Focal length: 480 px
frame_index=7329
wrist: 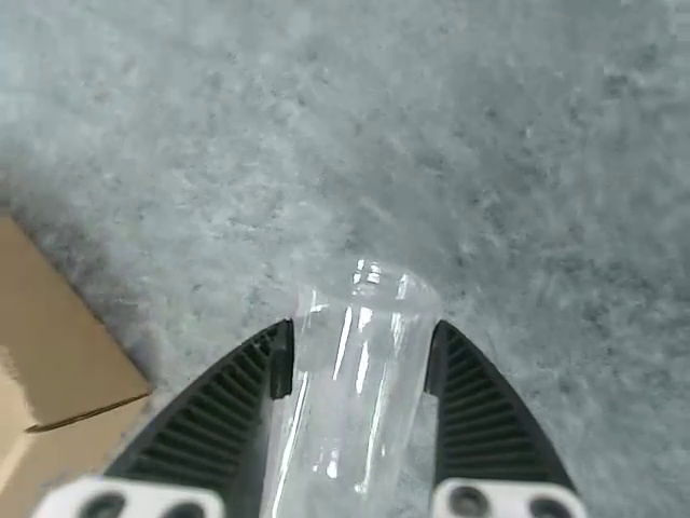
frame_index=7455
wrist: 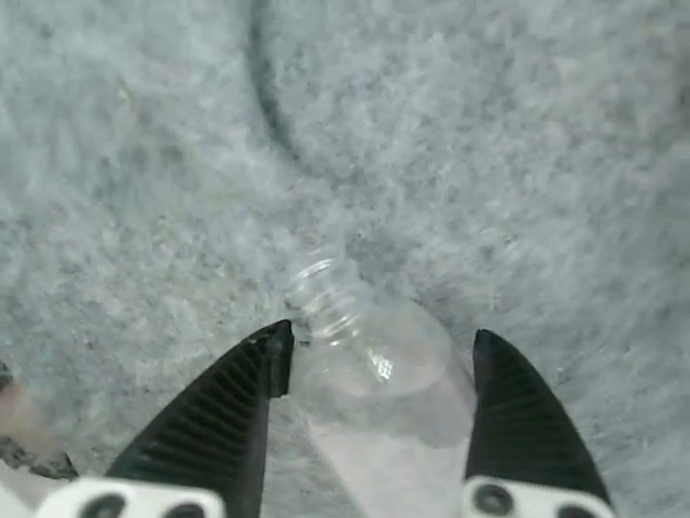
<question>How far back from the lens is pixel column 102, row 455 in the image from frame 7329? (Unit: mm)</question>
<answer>217mm, roughly.</answer>
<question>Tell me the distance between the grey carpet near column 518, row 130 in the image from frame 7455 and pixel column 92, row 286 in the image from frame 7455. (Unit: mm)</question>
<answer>About 127mm.</answer>
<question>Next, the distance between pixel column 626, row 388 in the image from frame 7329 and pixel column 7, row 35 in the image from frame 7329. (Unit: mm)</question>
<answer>386mm or so.</answer>
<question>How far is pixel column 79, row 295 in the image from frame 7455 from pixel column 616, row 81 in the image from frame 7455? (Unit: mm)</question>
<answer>Just about 156mm.</answer>
